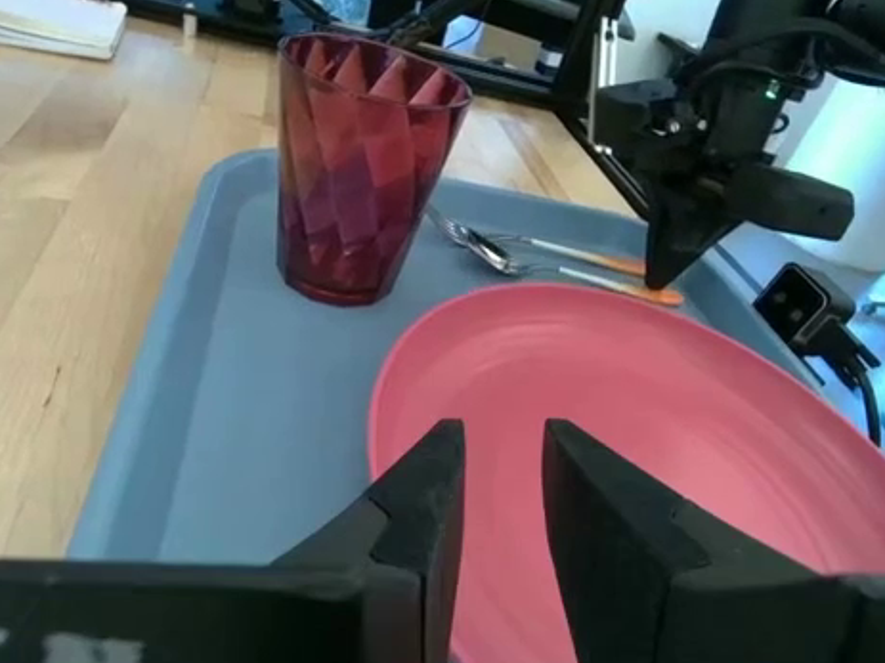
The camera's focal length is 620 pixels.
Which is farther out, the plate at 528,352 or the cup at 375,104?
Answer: plate
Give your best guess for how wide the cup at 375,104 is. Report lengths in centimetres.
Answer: 7.7
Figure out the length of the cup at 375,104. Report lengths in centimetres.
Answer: 13.3
